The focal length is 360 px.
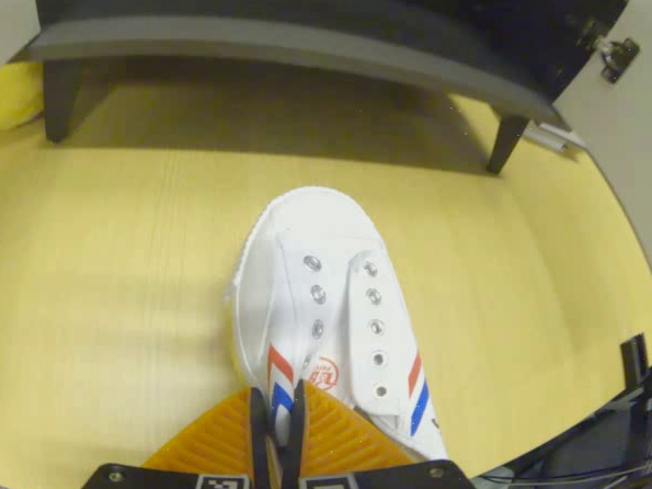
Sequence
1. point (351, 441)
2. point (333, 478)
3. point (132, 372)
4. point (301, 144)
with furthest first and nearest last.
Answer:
point (301, 144) → point (132, 372) → point (351, 441) → point (333, 478)

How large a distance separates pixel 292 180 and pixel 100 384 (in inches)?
8.47

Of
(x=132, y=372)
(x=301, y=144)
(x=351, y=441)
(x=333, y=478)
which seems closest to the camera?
(x=333, y=478)

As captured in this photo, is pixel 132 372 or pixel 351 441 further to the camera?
pixel 132 372

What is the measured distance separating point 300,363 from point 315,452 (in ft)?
0.155

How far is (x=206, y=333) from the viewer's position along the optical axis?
19.6 cm

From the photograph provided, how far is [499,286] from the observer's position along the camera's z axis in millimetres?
282

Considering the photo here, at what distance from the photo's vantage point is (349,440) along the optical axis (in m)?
0.097

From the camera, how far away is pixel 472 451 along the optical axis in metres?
0.200

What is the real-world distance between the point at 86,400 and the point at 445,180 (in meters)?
0.355

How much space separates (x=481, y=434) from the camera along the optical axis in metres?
0.208

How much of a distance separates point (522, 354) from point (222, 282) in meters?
0.252

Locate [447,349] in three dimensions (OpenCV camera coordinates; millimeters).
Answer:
(91, 87, 237)

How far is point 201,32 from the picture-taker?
149 mm

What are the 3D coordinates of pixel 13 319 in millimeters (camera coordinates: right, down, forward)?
(-195, 61, 153)

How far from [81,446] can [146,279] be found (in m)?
0.132

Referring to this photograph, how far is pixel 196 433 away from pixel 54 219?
203 millimetres

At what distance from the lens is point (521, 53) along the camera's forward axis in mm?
292

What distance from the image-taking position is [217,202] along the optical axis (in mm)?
242

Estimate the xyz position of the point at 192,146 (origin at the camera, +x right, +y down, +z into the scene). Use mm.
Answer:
(-107, -90, 258)

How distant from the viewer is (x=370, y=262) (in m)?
0.163

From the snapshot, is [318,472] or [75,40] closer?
[318,472]
